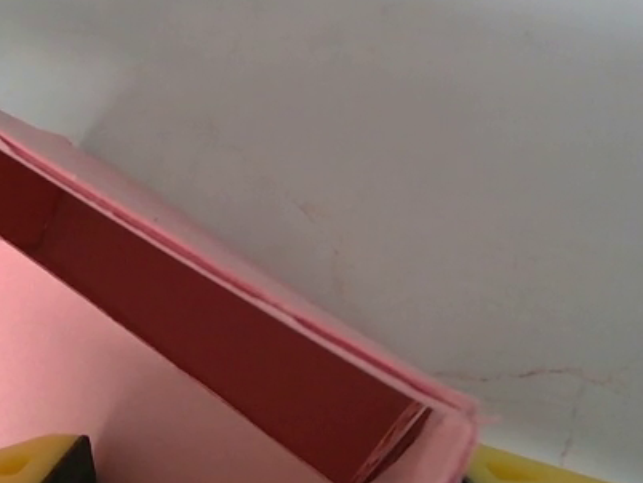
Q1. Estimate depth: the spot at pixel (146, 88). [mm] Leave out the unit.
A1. 220

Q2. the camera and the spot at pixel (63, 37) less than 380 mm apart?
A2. yes

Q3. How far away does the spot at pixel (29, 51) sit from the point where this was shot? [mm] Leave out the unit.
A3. 236

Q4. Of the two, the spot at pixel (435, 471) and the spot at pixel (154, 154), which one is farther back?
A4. spot at pixel (154, 154)

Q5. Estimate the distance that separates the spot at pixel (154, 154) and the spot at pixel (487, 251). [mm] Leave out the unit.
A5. 114

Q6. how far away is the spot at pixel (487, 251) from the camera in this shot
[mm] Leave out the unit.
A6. 183

